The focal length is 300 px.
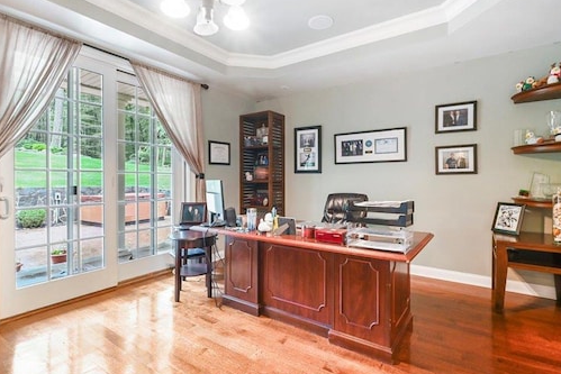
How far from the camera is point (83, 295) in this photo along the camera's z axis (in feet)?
10.1

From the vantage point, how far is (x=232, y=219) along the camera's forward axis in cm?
296

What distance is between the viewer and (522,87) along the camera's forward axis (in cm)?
288

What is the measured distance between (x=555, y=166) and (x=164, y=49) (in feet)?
13.5

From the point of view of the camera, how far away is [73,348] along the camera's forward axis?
7.15ft

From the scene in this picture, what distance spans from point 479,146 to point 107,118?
13.5 ft

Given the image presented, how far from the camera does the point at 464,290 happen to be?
10.5 ft

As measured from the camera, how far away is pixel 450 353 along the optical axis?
2.08 m

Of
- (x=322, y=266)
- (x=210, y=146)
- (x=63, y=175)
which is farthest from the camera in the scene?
(x=210, y=146)

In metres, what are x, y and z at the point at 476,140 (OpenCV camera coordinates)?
(2.20, -0.52, 3.31)

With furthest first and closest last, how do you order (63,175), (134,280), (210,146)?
(210,146) > (134,280) > (63,175)

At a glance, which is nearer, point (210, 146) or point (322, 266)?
point (322, 266)

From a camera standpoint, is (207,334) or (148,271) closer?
(207,334)

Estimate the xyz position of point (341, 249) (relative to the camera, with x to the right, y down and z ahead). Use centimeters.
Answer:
(41, 42, 203)

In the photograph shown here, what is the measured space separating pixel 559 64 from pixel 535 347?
8.07 feet

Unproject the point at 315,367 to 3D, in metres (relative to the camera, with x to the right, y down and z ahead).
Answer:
(0.23, 1.17, 1.95)

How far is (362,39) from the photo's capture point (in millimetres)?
3159

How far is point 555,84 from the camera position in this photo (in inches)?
101

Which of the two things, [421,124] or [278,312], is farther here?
[421,124]

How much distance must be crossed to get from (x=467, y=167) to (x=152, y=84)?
12.3 ft

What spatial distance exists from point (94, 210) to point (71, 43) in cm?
165

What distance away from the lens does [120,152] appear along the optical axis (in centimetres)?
342

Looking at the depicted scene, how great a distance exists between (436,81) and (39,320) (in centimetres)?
470
